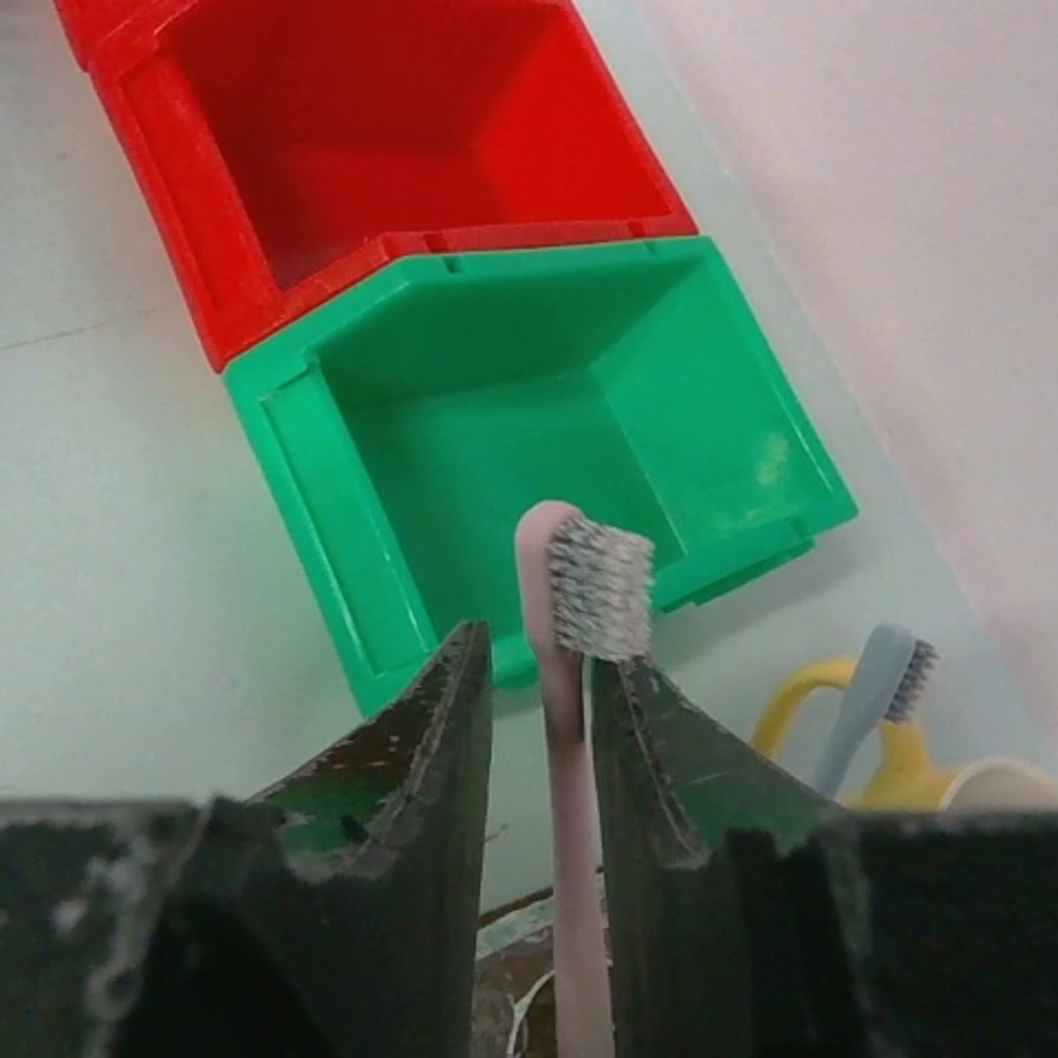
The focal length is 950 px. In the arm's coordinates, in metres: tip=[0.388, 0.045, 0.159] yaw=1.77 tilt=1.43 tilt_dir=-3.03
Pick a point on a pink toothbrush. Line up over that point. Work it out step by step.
Pink toothbrush: pixel (583, 560)
Spot straight below the gripper: (537, 642)
Gap right in the picture ≈ -0.002 m
Gap up in the picture ≈ 0.006 m
Picture right, in the arm's axes = (cos(yaw), sin(yaw)) = (cos(1.77), sin(1.77)) = (-0.198, 0.980)
Picture up, in the arm's axes = (-sin(yaw), cos(yaw)) = (-0.980, -0.198)
Move = gap right × picture right + gap up × picture up = -0.002 × (-0.198, 0.980) + 0.006 × (-0.980, -0.198) = (-0.005, -0.003) m
New position = tip + move = (0.388, 0.045) + (-0.005, -0.003) = (0.383, 0.042) m
Length of the move = √((-0.005)² + (-0.003)²) = 0.006 m
Lined up to begin with (within 0.02 m)? 0.006 < 0.02, so yes
